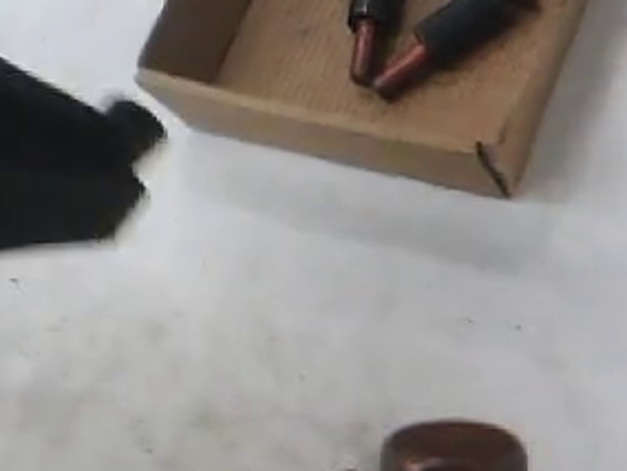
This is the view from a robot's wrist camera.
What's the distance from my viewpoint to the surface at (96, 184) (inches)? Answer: 11.1 inches
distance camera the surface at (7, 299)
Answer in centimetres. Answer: 47.0 centimetres
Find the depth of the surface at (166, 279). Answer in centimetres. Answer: 44.2 centimetres
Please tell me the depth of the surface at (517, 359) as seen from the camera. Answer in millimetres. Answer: 367 millimetres
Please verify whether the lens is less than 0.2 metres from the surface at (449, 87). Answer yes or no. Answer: no
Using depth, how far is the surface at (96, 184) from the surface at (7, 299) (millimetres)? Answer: 205 millimetres
